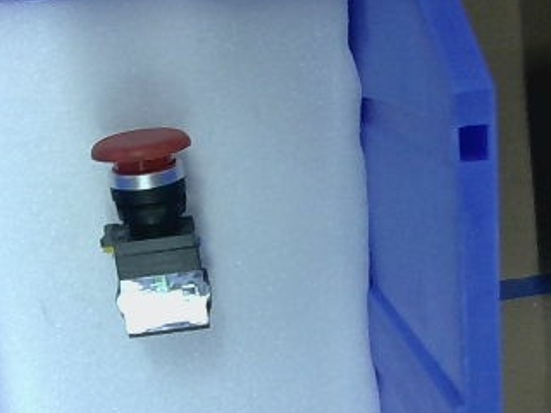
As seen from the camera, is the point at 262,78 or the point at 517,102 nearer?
the point at 262,78

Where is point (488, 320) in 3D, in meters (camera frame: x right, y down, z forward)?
(0.064, 0.035, 0.246)

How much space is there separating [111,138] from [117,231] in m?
0.036

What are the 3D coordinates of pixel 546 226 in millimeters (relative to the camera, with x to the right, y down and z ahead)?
(118, 9, 355)

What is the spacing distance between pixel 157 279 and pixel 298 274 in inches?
2.37

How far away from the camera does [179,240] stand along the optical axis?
304mm

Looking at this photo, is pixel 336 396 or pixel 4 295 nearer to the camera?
pixel 4 295

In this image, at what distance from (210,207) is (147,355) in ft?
0.223

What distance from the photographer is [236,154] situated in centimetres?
31.6

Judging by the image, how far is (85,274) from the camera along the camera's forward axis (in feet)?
1.041

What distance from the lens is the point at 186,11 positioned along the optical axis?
11.91 inches

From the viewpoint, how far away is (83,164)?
30.9 cm

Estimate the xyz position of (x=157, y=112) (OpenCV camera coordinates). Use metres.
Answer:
(-0.046, -0.037, 0.308)

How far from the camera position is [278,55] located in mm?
311

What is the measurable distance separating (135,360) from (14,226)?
74 millimetres

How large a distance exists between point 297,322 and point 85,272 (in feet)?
0.295

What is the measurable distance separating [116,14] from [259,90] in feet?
0.204

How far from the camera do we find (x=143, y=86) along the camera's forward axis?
0.306 metres

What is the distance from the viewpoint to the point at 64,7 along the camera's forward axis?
0.976ft

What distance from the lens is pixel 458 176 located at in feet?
0.769

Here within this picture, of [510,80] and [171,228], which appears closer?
[171,228]
